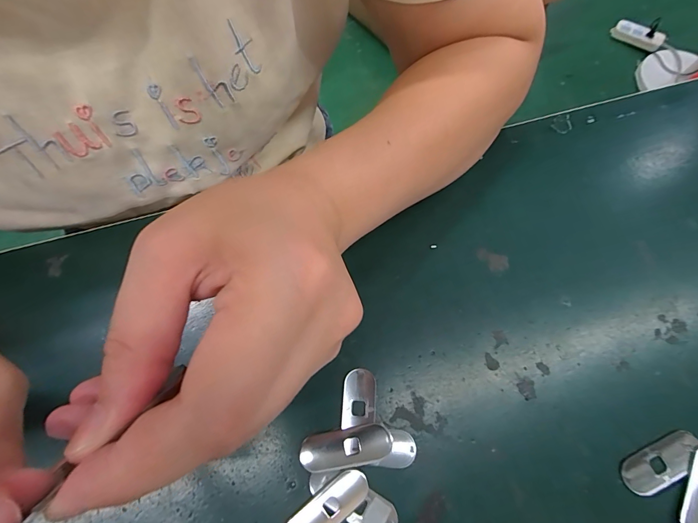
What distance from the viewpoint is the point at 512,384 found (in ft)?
0.697

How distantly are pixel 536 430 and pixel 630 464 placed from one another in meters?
0.051

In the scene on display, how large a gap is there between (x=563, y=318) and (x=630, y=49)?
60.63 inches

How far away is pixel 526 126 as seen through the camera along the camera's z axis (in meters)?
0.284

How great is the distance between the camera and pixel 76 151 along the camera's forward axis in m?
0.201

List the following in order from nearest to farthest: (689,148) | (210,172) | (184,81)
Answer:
(184,81) → (210,172) → (689,148)

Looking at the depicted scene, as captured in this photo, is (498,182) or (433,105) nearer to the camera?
(433,105)

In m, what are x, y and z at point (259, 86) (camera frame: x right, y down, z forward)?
(-0.054, -0.105, 0.209)

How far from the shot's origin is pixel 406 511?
0.187 m

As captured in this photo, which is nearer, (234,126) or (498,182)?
(234,126)

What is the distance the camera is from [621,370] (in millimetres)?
217

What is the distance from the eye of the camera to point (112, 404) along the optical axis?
8.9 centimetres

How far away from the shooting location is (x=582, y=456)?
0.644 feet

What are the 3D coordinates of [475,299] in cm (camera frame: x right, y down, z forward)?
(8.3, 2.5, 23.1)

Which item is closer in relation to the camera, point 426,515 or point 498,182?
point 426,515

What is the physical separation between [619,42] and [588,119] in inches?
55.21

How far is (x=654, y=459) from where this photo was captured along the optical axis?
0.648 ft

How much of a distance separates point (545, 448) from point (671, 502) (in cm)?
6.7

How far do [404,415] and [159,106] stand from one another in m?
0.228

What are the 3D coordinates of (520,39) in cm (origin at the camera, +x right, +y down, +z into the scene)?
(10.9, -14.1, 22.4)

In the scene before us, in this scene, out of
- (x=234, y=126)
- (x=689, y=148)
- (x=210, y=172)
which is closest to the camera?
(x=234, y=126)

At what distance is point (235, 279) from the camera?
0.087 metres
